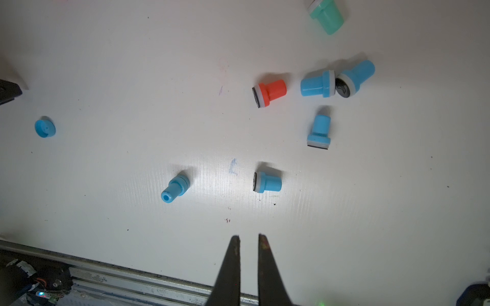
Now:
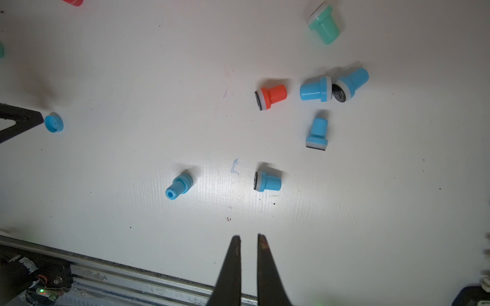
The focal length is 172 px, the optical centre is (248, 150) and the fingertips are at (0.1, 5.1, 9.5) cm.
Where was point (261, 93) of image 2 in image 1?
[259, 90]
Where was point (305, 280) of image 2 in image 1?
[306, 279]
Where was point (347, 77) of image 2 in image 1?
[351, 70]
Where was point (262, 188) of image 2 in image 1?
[262, 189]
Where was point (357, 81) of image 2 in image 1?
[363, 75]
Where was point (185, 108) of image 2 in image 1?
[178, 107]
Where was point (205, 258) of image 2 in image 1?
[204, 259]
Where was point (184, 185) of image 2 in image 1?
[181, 186]
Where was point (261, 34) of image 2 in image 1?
[258, 24]
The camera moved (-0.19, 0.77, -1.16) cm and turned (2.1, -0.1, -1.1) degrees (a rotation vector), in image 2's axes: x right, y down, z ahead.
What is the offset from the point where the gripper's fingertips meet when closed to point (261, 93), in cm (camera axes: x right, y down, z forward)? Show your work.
Same point in image 1: (259, 90)
Lens distortion: small
Without the rotation = (259, 90) rotated by (-2.1, 0.1, 1.1) degrees = (260, 97)
Shift in y = 97 - 93 = 4 px, too small to triangulate
Estimated depth ≈ 20.6 cm
Right of the camera ≈ 1.6 cm
Down from the camera ≈ -6.3 cm
Offset = (right, down, depth) - fingertips = (1.6, -6.3, 20.6) - (0.1, 5.1, 9.5) = (1.5, -11.4, 11.1) cm
Would closing now pinch that exact spot? no
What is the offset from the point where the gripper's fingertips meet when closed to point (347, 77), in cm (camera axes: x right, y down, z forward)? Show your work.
Same point in image 1: (351, 70)
Lens distortion: small
Without the rotation = (351, 70) rotated by (-2.1, 0.1, 1.1) degrees = (351, 79)
Shift in x = 351 - 347 = 4 px, too small to triangulate
Estimated depth ≈ 19.8 cm
Right of the camera ≈ 11.4 cm
Down from the camera ≈ -7.9 cm
Offset = (right, down, depth) - fingertips = (11.4, -7.9, 19.8) - (0.1, 5.1, 9.5) = (11.3, -13.0, 10.3) cm
Would closing now pinch that exact spot? no
